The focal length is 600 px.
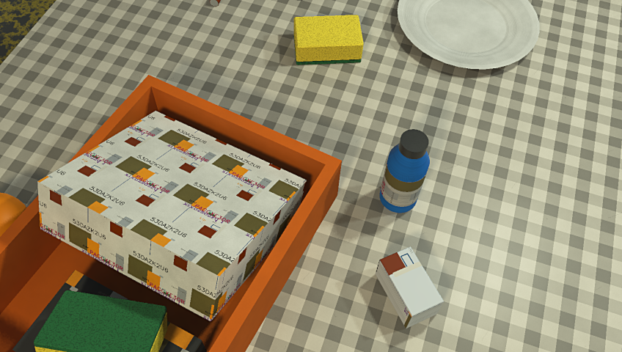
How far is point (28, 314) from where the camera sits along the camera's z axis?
2.086 ft

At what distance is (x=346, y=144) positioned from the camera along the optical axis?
771 millimetres

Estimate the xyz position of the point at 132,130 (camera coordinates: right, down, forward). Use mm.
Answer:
(-200, -51, 676)

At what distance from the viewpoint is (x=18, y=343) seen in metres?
0.581

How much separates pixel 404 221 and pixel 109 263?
0.333 metres

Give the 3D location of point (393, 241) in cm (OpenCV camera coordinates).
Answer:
(9.6, 7.6, 69.8)

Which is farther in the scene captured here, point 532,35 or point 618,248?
point 532,35

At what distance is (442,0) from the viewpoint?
91.9cm

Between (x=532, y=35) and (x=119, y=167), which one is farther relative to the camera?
(x=532, y=35)

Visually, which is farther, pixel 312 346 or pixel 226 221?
pixel 312 346

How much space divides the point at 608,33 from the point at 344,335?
0.614 meters

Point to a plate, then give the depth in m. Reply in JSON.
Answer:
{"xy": [471, 30], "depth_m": 0.885}

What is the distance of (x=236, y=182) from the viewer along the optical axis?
0.640m

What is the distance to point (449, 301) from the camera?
660 mm

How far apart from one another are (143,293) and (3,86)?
0.372m

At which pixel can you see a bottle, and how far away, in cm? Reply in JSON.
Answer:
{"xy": [405, 171], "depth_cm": 65.0}

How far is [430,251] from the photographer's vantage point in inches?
27.24

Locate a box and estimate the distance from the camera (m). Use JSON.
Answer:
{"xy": [408, 287], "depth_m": 0.626}

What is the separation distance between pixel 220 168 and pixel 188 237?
0.117 metres

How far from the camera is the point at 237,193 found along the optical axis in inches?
24.59
